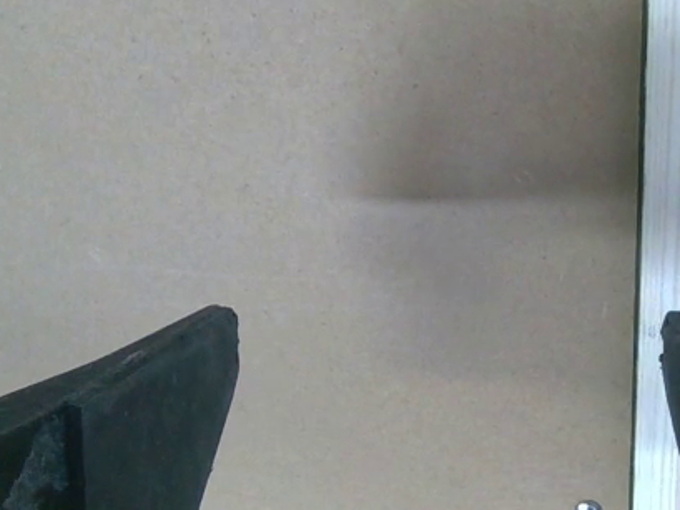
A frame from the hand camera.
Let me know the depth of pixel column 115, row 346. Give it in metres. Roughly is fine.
0.26 metres
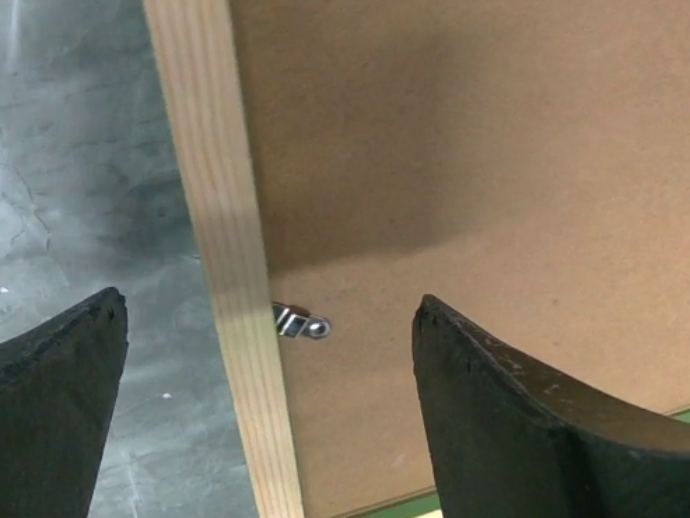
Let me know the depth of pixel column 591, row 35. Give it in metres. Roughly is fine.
0.16 metres
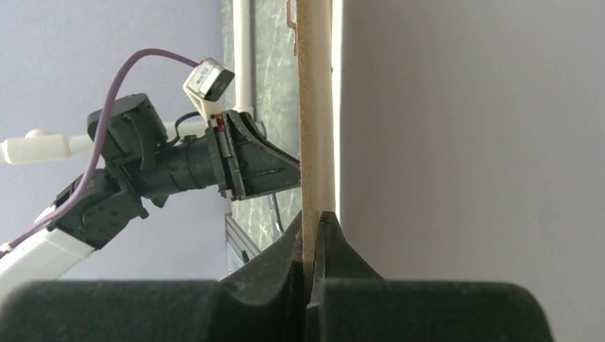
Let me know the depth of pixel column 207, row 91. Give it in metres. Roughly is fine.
0.41 metres
